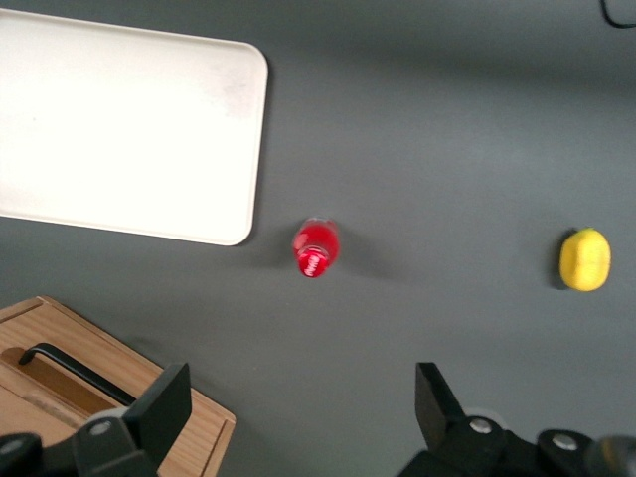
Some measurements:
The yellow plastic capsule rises 5.1 cm from the table.
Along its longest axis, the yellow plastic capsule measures 8.3 cm.
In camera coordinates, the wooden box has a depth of 41.3 cm.
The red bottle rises 18.5 cm from the table.
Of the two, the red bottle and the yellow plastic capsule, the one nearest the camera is the red bottle.
